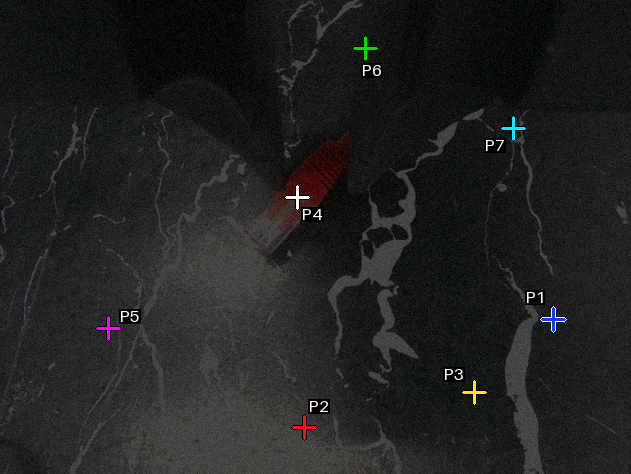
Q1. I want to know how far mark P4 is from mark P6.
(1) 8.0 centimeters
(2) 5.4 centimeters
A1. 2

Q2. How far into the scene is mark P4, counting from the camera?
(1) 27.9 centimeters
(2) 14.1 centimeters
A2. 2

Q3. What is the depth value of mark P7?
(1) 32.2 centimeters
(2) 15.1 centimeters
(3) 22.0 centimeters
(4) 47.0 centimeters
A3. 2

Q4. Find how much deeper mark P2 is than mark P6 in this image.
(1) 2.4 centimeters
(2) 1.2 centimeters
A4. 1

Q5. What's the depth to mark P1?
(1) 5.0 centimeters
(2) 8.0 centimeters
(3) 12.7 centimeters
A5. 3

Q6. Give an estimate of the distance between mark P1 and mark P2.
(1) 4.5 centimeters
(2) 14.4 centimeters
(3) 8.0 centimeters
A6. 3

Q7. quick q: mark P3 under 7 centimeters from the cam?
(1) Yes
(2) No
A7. 2

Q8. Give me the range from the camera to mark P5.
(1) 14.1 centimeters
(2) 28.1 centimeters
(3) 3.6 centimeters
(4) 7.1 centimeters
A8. 1

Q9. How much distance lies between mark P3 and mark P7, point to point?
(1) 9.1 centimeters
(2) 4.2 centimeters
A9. 1

